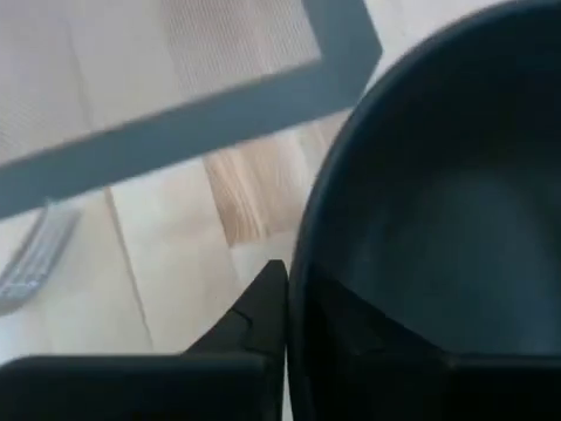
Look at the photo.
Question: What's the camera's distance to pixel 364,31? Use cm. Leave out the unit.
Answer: 17.5

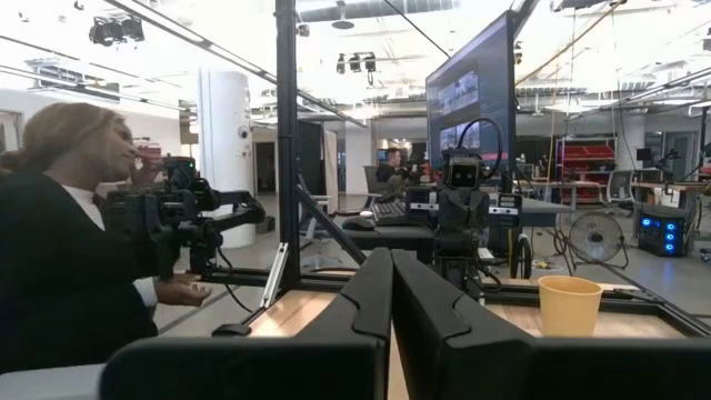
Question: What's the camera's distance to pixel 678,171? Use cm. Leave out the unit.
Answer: 457.7

